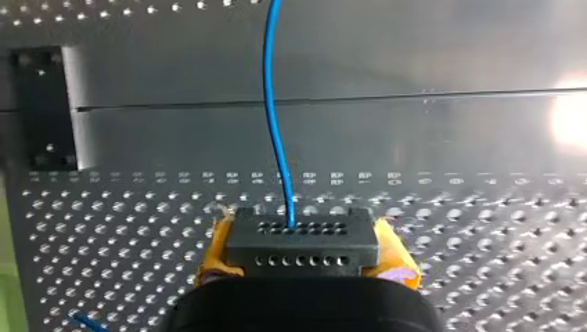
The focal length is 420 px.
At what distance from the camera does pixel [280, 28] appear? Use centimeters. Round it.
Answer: 29 cm
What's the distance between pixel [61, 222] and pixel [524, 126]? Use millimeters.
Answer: 365 mm
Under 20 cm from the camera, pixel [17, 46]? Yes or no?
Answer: no
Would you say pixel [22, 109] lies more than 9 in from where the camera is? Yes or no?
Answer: yes
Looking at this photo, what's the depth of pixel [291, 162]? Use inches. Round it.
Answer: 12 in
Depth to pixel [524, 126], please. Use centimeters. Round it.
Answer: 27 cm
